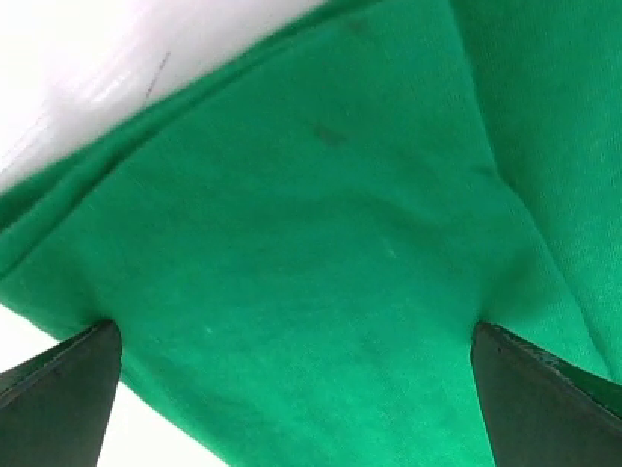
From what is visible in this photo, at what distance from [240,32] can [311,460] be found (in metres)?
0.121

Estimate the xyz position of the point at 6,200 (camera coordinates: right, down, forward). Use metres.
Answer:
(-0.067, -0.007, 0.127)

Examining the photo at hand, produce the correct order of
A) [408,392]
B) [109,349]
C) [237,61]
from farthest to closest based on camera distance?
[408,392] > [109,349] > [237,61]

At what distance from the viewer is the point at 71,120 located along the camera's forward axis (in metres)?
0.119

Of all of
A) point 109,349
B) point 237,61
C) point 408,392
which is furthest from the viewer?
point 408,392

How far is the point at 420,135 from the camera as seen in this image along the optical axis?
12.5cm

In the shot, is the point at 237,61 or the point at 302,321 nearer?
the point at 237,61

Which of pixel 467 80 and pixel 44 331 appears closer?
pixel 467 80

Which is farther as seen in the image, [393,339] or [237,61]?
[393,339]

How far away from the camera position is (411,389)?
161mm

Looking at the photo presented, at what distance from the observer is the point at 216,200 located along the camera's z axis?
0.426 feet

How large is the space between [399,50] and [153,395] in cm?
10.6

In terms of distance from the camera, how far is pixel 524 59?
0.120 meters

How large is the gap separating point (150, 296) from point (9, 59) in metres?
0.059

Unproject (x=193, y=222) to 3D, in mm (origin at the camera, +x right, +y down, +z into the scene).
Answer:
(-27, -2, 132)

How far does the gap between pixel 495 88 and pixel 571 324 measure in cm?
6.8

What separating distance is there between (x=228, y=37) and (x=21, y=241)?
0.217ft

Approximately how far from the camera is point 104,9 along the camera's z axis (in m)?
0.108

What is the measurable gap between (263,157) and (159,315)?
0.048 meters

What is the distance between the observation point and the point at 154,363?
149 millimetres

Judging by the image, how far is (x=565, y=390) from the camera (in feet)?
0.318

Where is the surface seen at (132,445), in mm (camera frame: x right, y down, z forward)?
(-54, 63, 171)

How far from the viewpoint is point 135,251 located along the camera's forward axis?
0.134 meters
